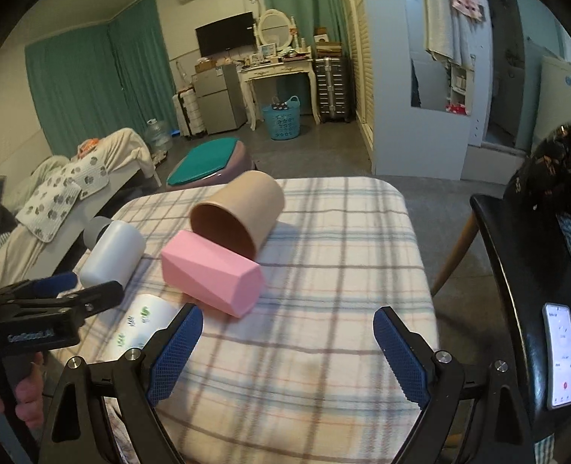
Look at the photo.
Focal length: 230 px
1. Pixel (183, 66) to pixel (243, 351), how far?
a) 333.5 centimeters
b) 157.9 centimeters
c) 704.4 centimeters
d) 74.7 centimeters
a
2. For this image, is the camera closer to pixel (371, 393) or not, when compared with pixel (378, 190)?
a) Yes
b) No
a
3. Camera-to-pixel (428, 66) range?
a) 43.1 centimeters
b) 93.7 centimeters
b
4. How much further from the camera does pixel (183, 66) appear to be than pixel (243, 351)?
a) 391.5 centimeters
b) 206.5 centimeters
b
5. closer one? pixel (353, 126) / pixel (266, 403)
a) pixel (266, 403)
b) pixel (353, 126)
a
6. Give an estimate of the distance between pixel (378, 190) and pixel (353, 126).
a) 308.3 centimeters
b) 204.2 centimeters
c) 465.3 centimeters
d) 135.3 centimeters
b
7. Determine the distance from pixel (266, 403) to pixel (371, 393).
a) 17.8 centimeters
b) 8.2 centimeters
b
